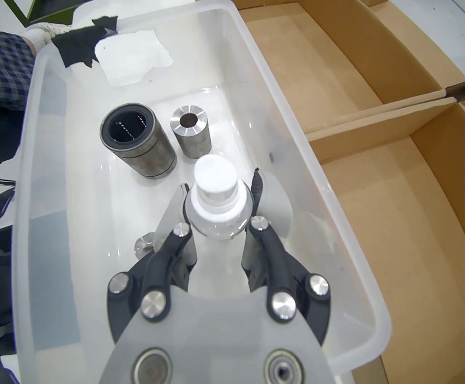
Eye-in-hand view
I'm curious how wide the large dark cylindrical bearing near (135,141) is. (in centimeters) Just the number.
5
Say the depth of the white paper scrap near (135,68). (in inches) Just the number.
8
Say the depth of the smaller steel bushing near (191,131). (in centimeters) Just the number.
17
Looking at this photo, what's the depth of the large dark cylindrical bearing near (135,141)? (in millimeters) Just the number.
148
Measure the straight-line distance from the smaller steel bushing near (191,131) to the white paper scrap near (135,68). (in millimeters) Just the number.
113
